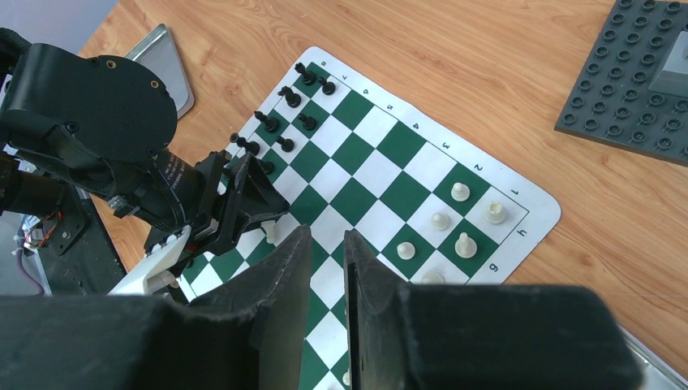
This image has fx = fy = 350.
**Question:** Compute the depth of the spot at (125, 153) in camera coordinates.
**Answer:** Approximately 18.7 cm.

**Question:** Range to the spot at (96, 268)?
**Answer:** Somewhere near 48.6 cm.

**Question:** Looking at this photo, what's the depth of the spot at (236, 253)?
**Answer:** 39.6 cm.

**Question:** What's the range from the camera to the spot at (657, 312)?
**Answer:** It's roughly 24.2 cm from the lens.

